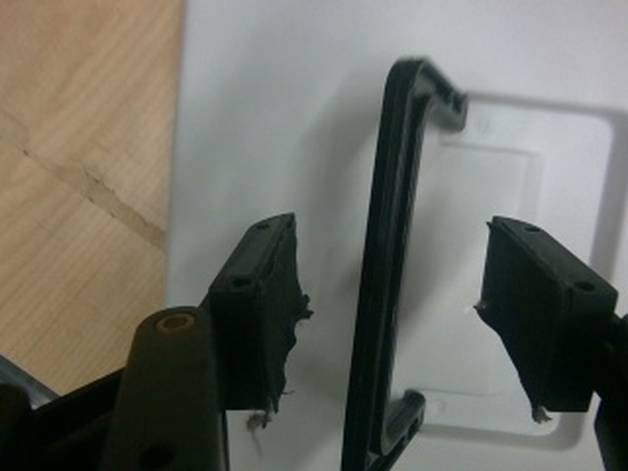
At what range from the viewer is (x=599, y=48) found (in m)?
0.142

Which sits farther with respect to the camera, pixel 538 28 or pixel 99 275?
pixel 99 275

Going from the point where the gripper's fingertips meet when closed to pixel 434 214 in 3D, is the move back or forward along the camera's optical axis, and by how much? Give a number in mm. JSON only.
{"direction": "forward", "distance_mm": 45}

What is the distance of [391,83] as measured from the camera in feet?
0.301

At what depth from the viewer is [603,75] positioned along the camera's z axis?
0.469 ft

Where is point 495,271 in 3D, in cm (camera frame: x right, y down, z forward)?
(4.5, 0.9, 10.1)

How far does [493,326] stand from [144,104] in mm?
146

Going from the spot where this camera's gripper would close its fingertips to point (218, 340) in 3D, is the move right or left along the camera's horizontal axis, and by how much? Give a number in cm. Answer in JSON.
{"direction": "left", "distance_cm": 3.7}

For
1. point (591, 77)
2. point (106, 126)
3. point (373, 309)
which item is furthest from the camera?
point (106, 126)

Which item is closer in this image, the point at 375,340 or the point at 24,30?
the point at 375,340

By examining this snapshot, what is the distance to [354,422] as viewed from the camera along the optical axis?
0.101m

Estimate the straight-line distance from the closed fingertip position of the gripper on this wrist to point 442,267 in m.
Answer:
0.055

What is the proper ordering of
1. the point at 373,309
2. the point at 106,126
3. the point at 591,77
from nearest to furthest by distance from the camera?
the point at 373,309
the point at 591,77
the point at 106,126

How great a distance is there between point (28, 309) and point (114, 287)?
1.52 inches

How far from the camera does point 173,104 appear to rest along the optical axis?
0.545 ft

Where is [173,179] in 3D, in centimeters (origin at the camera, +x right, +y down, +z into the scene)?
(-5.3, -2.2, 17.0)

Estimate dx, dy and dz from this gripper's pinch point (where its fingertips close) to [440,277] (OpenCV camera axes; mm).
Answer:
(28, 9, 47)

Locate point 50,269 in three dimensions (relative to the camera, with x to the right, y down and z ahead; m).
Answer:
(-0.106, 0.014, 0.181)

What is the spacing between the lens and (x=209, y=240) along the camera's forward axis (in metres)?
0.170

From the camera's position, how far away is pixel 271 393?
0.268 ft

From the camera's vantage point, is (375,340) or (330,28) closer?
(375,340)

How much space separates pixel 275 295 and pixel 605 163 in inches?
5.27

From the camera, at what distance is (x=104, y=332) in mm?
181

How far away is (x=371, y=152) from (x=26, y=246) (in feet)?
0.469

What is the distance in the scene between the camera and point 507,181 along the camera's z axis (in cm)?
15.2

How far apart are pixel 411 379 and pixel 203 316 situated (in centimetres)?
11.5

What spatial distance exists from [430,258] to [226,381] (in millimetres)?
103
